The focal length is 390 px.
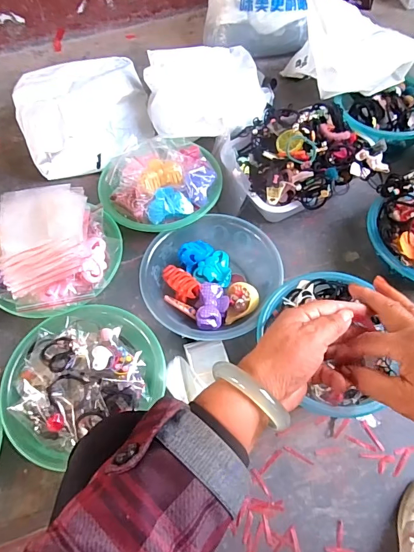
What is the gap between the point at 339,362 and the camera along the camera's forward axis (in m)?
0.357

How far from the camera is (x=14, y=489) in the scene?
1.898ft

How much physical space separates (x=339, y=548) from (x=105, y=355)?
52.5 cm

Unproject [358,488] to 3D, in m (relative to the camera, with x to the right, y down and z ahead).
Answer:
(0.279, 0.393, 0.716)

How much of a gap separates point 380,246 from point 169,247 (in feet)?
1.220

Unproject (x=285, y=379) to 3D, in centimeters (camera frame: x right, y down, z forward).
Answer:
(6.0, 8.0, 30.0)

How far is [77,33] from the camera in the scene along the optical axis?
1.137m

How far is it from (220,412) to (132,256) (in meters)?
0.522

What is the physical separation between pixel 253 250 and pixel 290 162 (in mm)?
173

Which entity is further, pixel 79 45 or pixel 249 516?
pixel 79 45

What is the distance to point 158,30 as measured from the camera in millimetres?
1172

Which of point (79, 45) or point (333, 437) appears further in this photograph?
point (79, 45)

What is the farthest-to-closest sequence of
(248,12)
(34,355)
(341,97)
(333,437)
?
(248,12) > (341,97) > (333,437) > (34,355)

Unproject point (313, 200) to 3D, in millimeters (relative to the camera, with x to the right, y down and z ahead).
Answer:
(198, -139, 715)

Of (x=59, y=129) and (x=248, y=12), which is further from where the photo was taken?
(x=248, y=12)

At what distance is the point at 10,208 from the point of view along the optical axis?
2.227 ft

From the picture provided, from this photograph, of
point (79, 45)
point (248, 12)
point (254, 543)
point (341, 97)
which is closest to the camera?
point (254, 543)

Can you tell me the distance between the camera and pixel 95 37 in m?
1.154

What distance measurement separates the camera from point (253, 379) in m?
0.303

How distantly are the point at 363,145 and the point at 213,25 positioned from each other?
56.7cm

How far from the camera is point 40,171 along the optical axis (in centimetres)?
84.3

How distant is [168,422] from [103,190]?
1.897ft

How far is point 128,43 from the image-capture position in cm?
112.6
